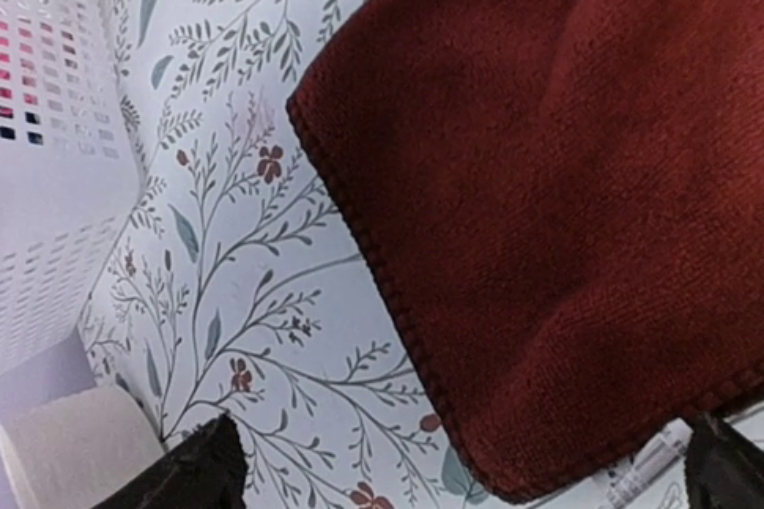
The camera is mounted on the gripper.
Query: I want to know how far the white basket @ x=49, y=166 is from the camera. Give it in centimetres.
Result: 17.5 cm
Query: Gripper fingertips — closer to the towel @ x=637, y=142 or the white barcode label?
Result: The white barcode label
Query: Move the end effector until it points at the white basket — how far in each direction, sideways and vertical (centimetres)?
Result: Left: 17.0 cm and up: 1.8 cm
